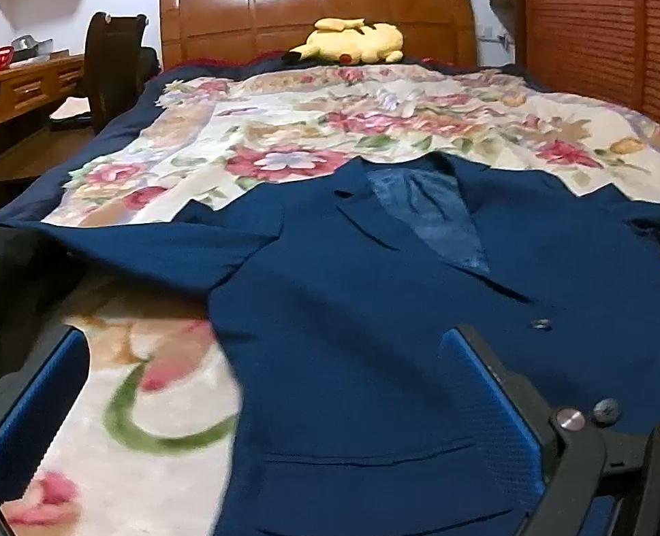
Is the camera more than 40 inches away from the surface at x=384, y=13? Yes.
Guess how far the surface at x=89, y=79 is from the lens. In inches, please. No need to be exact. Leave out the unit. 37
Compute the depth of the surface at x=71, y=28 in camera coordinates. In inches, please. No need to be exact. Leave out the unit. 56
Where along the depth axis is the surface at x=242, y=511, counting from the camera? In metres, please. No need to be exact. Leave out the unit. 0.17
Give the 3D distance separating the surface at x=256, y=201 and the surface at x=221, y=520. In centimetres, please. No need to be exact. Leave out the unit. 34
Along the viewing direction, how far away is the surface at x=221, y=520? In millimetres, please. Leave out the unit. 163
